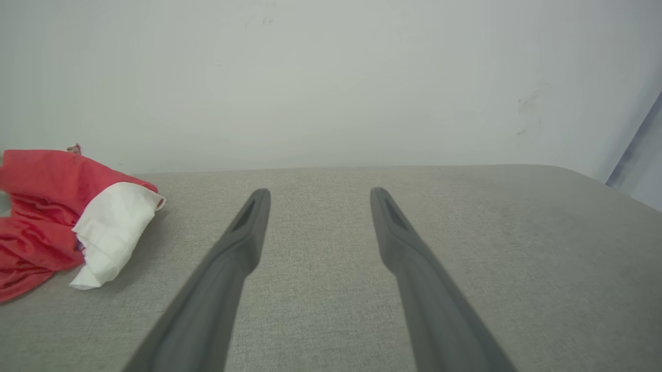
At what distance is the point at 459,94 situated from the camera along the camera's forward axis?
662 millimetres

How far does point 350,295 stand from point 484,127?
0.70 meters

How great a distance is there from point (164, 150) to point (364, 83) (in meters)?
0.51

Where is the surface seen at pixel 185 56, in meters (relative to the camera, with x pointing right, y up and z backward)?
(-0.304, 0.260, -0.525)

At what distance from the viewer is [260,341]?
0.19m

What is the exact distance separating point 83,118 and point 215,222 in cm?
51.4

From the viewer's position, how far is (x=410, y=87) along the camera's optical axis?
63.2 cm

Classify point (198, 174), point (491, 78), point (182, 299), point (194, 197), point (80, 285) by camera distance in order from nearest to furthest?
point (182, 299), point (80, 285), point (194, 197), point (198, 174), point (491, 78)

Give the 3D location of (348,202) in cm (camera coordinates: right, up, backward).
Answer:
(2.8, -3.5, -36.5)

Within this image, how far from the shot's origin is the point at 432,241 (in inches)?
11.80

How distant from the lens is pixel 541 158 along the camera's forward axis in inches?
31.87

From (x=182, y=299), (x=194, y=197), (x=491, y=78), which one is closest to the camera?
(x=182, y=299)

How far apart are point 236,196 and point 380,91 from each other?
0.44 meters

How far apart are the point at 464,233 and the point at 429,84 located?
0.46 metres

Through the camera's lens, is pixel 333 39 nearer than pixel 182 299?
No

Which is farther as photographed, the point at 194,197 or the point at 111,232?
the point at 194,197

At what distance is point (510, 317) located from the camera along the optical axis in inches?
8.65

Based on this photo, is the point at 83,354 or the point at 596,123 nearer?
the point at 83,354

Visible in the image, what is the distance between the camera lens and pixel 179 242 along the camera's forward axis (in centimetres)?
27.8

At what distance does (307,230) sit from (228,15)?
47.9 centimetres

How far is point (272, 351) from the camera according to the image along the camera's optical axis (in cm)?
18.8

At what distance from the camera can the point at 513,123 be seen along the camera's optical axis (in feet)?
2.40

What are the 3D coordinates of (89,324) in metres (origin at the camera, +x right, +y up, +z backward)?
(-0.196, -0.120, -0.194)
